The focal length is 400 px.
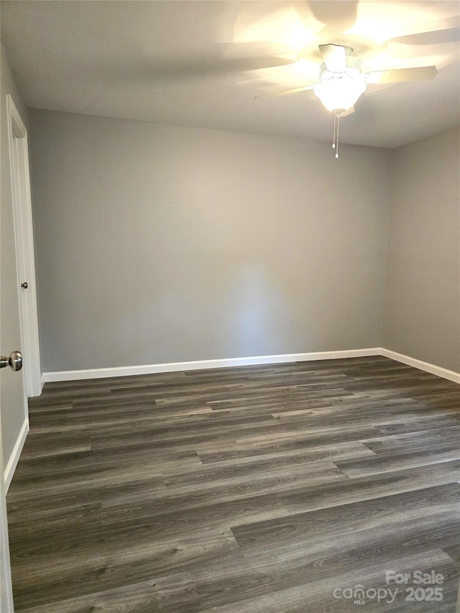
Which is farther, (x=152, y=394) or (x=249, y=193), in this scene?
(x=249, y=193)

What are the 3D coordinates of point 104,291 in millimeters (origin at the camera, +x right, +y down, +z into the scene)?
(-1280, -154, 4066)

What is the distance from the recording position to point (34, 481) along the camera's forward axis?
230 centimetres

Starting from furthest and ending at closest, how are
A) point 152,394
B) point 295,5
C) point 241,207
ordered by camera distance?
point 241,207 > point 152,394 > point 295,5

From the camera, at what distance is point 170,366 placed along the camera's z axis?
14.3 ft

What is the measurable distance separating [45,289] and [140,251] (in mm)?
991

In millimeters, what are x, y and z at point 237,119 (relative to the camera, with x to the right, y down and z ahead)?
(73, -1808, 3855)

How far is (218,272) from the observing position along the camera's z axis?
4410 millimetres

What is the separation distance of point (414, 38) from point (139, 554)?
3.17m

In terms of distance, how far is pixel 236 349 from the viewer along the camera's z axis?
4605mm

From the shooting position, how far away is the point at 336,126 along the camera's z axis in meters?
3.96

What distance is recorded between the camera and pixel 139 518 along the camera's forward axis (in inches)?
79.0

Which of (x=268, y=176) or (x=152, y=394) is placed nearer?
(x=152, y=394)

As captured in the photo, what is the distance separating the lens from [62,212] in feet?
12.7

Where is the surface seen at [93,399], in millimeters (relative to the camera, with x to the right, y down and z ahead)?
(-1211, 831, 3543)

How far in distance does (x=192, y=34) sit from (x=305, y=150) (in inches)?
97.3

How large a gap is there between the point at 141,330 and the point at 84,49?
2.53 m

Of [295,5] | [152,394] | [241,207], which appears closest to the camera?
[295,5]

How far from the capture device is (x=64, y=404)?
3.44 meters

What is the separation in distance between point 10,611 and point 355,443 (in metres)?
2.24

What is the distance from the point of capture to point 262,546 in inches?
71.7

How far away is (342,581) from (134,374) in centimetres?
302

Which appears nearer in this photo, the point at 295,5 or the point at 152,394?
the point at 295,5
